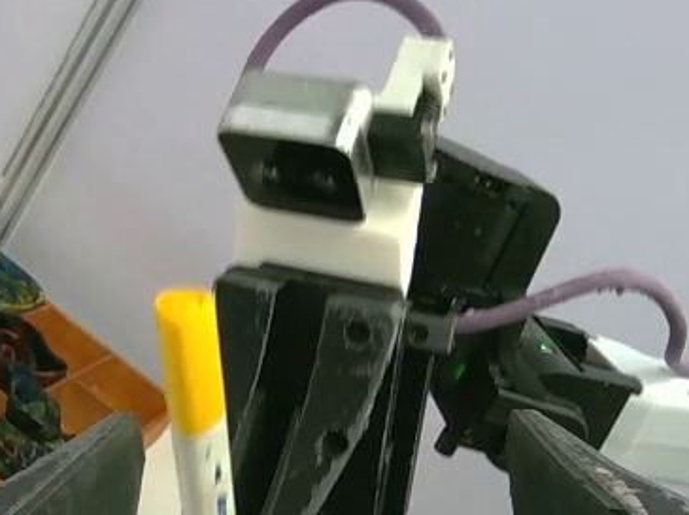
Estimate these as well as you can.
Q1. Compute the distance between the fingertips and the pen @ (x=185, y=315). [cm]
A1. The pen is 4 centimetres away.

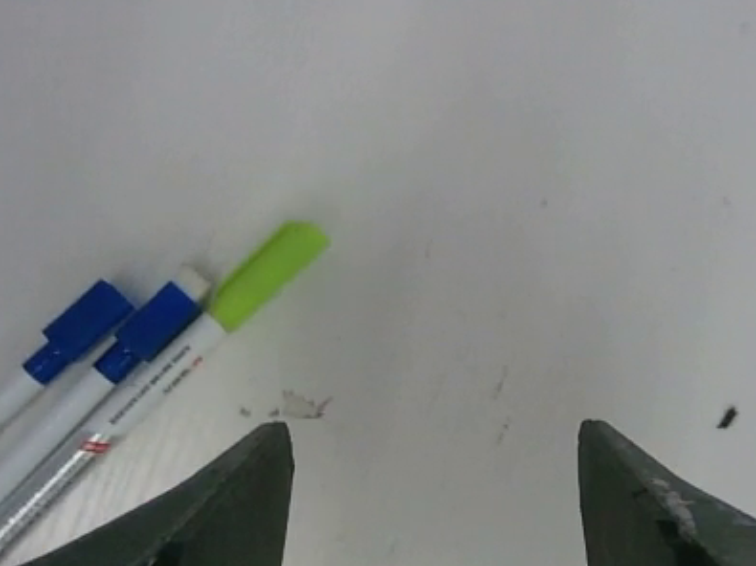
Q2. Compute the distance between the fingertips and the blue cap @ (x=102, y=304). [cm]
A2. The blue cap @ (x=102, y=304) is 12 centimetres away.

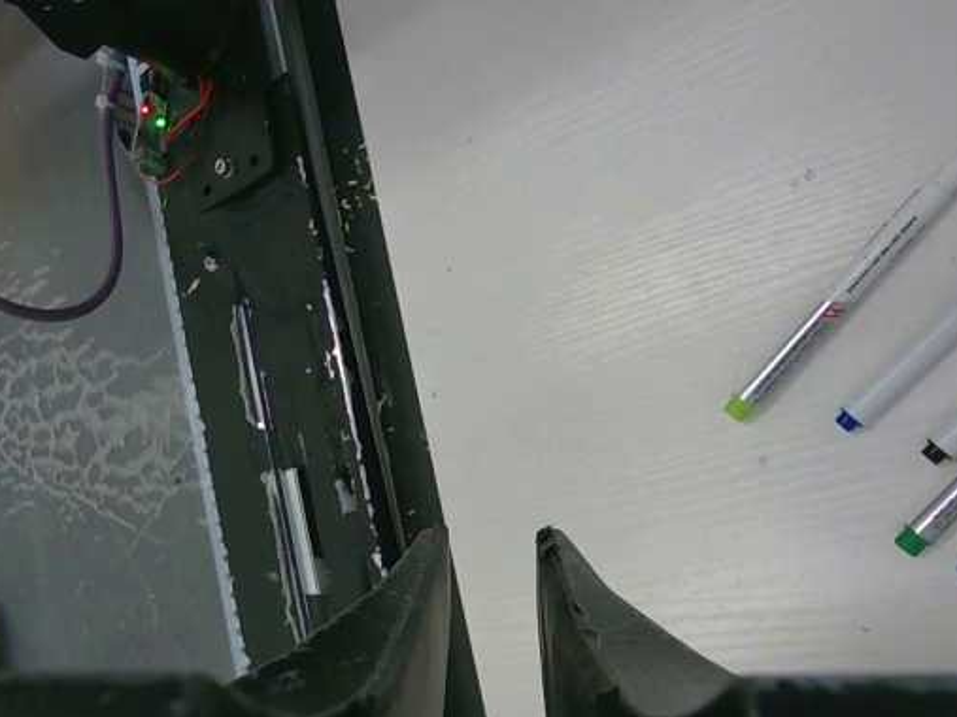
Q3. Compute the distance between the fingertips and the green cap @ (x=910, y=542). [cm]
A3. The green cap @ (x=910, y=542) is 17 centimetres away.

